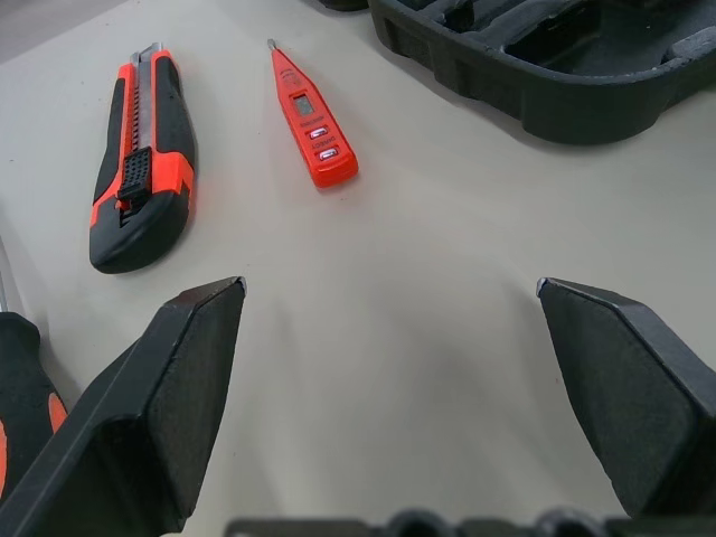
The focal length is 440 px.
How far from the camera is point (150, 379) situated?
2.40 inches

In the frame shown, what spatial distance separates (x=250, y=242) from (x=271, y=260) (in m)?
0.01

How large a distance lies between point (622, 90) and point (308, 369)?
116 mm

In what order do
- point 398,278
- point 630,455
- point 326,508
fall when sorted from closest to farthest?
point 630,455 → point 326,508 → point 398,278

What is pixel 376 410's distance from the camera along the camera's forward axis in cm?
11.0

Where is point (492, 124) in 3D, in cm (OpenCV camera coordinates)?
(4.7, -5.0, 15.0)

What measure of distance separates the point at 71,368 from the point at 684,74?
203 millimetres

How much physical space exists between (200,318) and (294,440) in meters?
0.05

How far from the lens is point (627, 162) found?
0.13 m

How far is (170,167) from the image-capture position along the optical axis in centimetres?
16.6

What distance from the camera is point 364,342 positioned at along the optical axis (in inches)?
4.72

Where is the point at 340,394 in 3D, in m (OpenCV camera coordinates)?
(-0.004, 0.032, 0.114)

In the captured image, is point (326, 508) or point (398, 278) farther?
point (398, 278)

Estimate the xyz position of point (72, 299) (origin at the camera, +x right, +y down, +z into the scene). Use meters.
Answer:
(-0.101, 0.010, 0.155)

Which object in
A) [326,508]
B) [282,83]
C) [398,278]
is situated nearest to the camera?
[326,508]

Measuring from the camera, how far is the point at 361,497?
10.0 cm

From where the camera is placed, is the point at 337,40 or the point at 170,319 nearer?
the point at 170,319

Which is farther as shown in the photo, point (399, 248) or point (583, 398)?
point (399, 248)

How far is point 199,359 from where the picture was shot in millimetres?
73

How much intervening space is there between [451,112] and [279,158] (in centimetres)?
6.6

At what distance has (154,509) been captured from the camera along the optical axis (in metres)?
0.06

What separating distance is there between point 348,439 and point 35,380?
0.335 ft

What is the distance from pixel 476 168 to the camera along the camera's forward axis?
0.14 m
